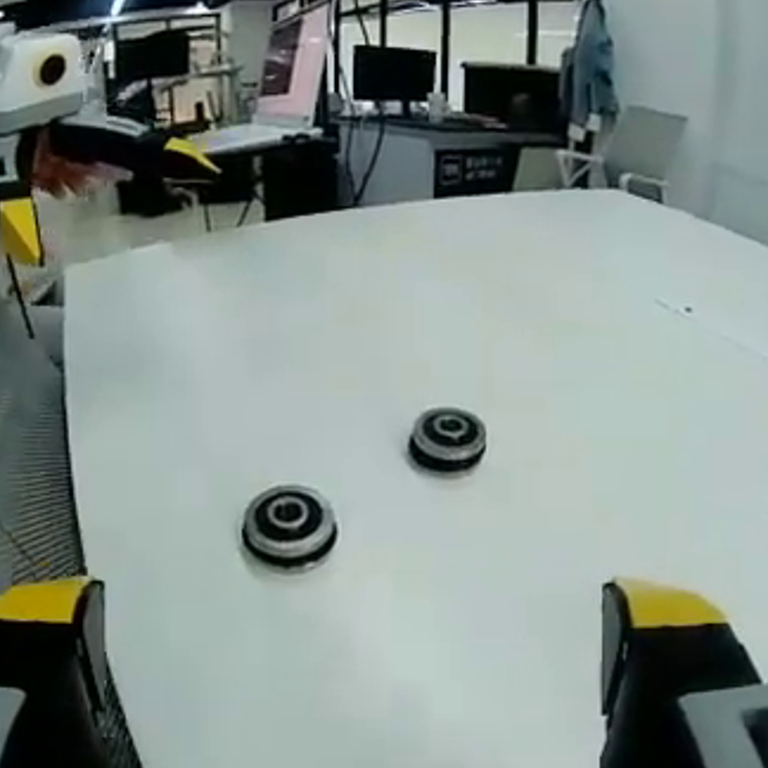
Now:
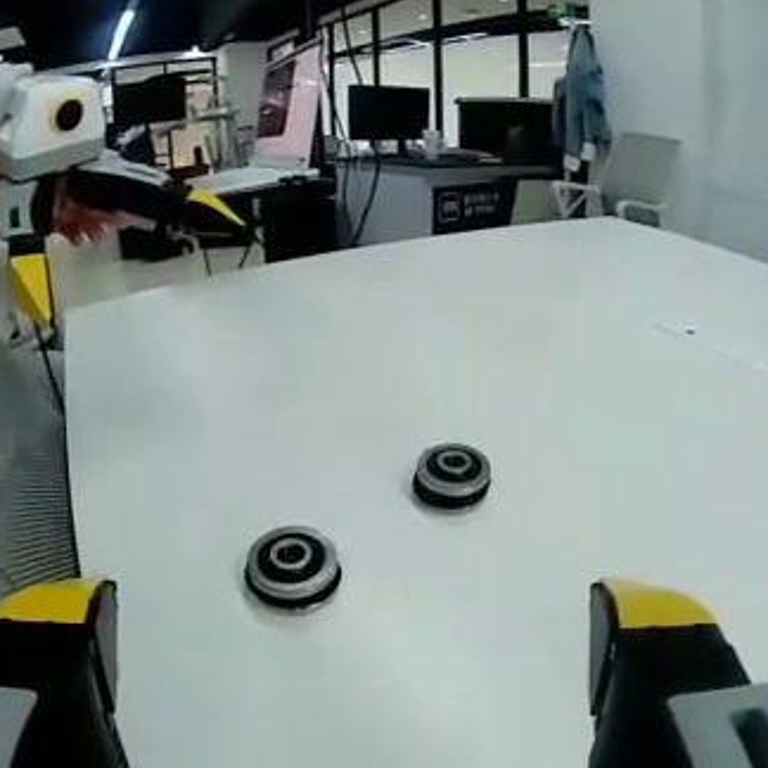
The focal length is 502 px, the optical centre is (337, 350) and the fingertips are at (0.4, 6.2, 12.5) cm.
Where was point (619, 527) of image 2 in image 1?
[614, 500]
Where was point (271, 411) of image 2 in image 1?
[269, 370]
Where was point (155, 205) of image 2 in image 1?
[136, 157]
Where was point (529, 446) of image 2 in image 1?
[526, 414]
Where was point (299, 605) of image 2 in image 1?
[295, 563]
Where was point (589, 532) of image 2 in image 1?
[583, 503]
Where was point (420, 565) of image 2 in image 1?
[415, 529]
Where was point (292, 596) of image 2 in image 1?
[289, 554]
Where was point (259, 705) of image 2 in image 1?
[255, 662]
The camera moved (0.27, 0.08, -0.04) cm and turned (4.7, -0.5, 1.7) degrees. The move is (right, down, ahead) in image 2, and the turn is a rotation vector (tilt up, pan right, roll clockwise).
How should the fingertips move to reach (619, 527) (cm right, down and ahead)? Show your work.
Match in image 1: (614, 500)
Lens distortion: too large to triangulate
Depth by eye ≈ 23.1 cm
Right of the camera ≈ 15.4 cm
Down from the camera ≈ 9.7 cm
Offset = (right, down, depth) - fingertips = (15.4, 9.7, 23.1) - (0.4, 6.2, 12.5) = (15.0, 3.5, 10.6) cm
Between the fingers? no
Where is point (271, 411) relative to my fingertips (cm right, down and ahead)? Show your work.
Match in image 1: (269, 370)
Lens distortion: small
Corrected for the turn = (269, 370) rotated by (-4.7, 0.5, -1.7) degrees = (274, 413)
Parallax in x = 274 - 271 = 3 px, too small to triangulate
Depth by eye ≈ 36.3 cm
Right of the camera = (x - centre x) · depth / focal length = (271 - 337) · 36.3 / 502 = -4.8 cm
Down from the camera = (y - centre y) · depth / focal length = (411 - 350) · 36.3 / 502 = 4.4 cm
Offset = (right, down, depth) - fingertips = (-4.8, 4.4, 36.3) - (0.4, 6.2, 12.5) = (-5.2, -1.8, 23.8) cm
Between the fingers? no
